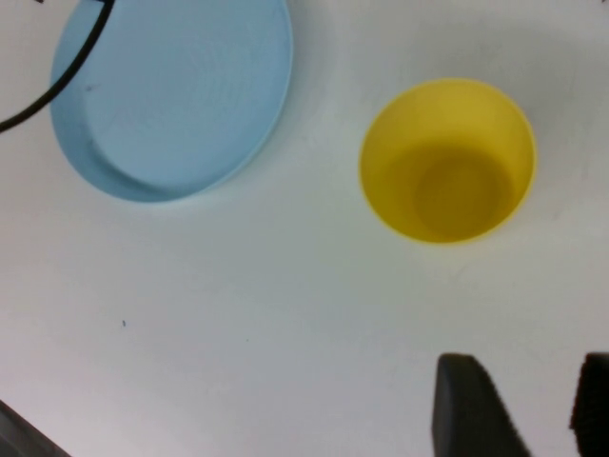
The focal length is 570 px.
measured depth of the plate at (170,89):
16.5 in
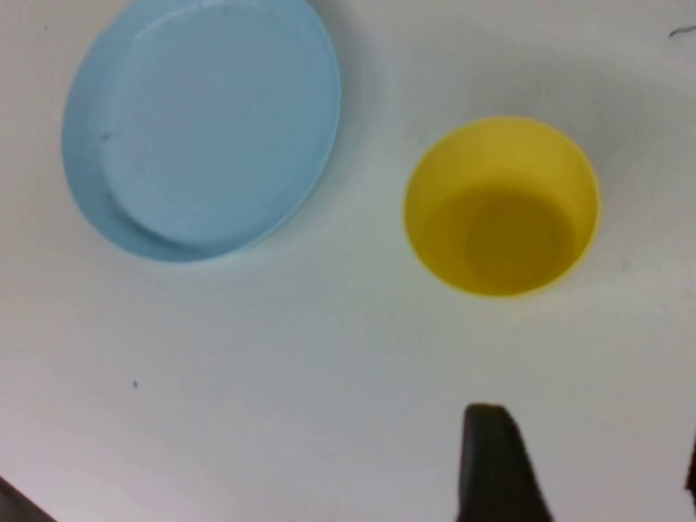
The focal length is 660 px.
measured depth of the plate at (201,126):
16.6 in
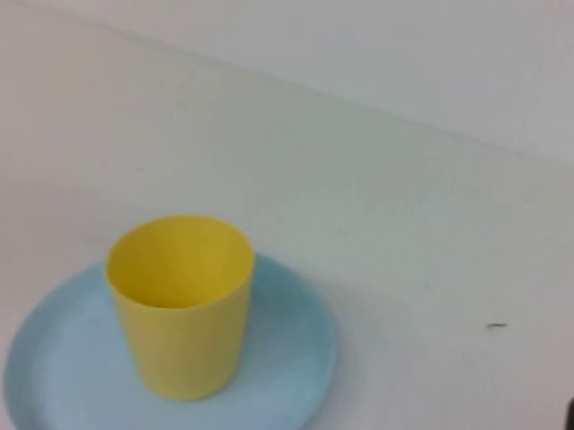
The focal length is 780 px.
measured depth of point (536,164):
24.2 in
